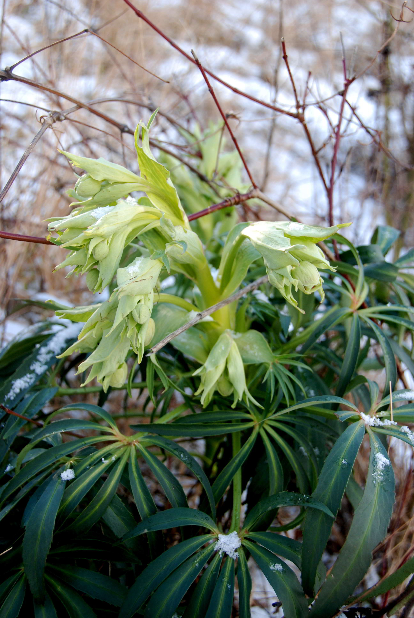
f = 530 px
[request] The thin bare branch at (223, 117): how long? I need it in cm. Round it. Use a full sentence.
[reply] The span of the thin bare branch at (223, 117) along its longest direction is 10 cm.
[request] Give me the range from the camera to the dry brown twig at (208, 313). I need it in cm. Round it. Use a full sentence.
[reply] The z-distance from the camera to the dry brown twig at (208, 313) is 33 cm.
